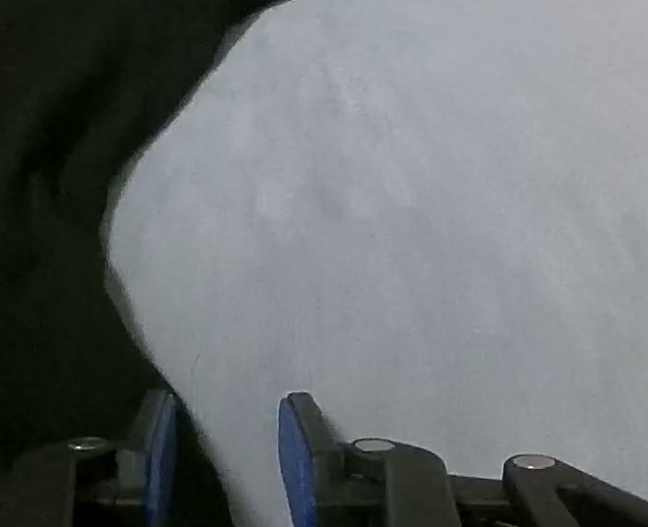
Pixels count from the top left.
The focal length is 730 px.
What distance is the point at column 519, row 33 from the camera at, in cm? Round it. 22 cm
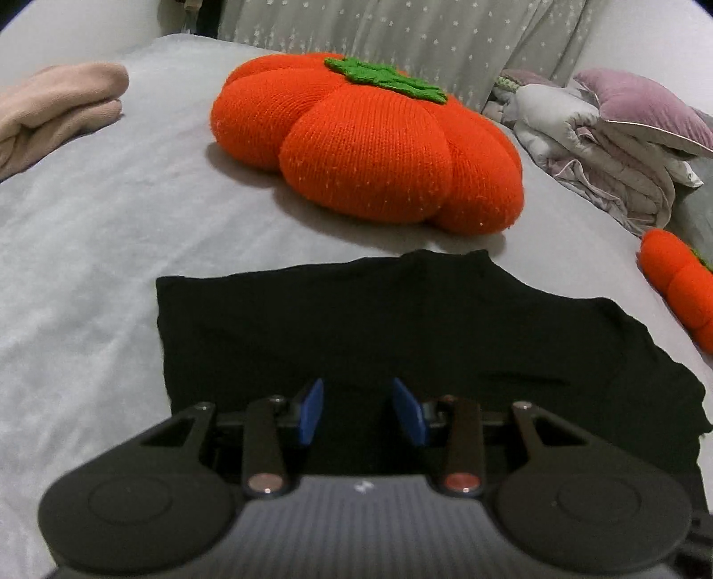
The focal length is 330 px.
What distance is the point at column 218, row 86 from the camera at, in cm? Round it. 47 cm
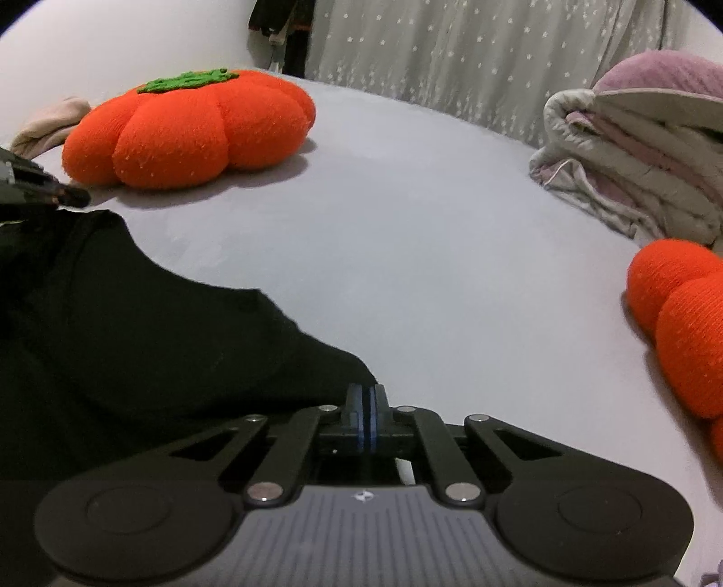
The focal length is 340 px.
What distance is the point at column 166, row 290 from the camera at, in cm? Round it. 20 cm
